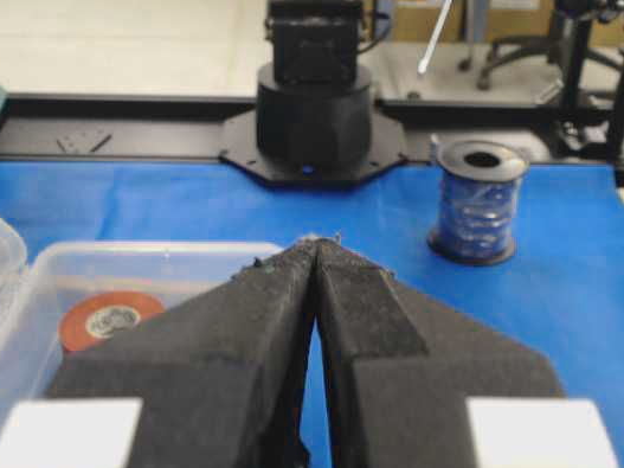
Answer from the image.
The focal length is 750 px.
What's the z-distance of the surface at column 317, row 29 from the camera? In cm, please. The camera is 71.0 cm from the surface at column 317, row 29.
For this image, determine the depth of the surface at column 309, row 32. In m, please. Looks like 0.713 m.
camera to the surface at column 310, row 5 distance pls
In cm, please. It's roughly 70.9 cm from the lens.
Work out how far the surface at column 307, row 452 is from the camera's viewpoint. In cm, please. That's 46.4 cm.
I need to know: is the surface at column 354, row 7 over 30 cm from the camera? yes
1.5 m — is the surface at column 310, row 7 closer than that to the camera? yes
